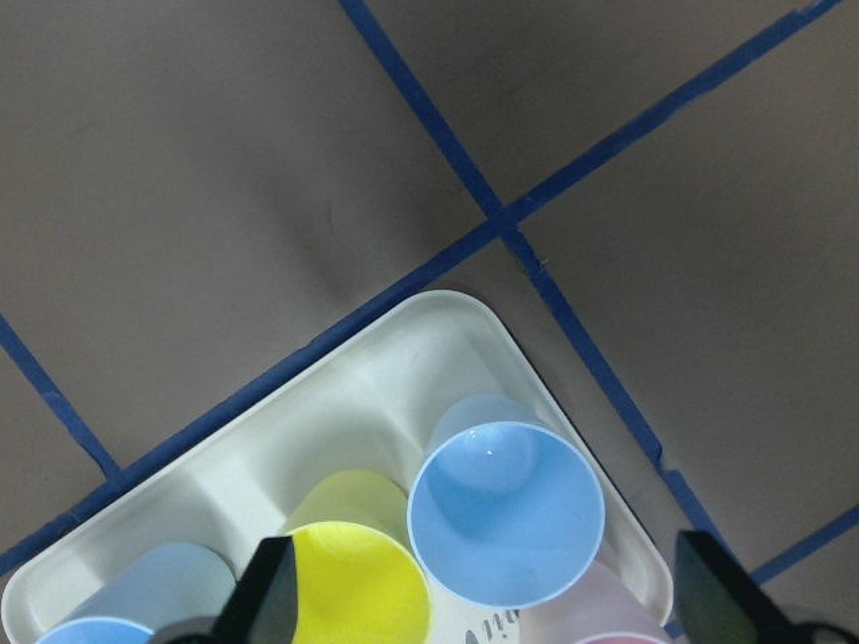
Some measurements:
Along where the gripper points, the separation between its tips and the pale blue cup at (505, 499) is 15.1 cm.
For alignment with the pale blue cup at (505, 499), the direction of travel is right.
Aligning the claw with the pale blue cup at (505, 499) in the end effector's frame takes 2.3 cm to the right and 4.9 cm down.
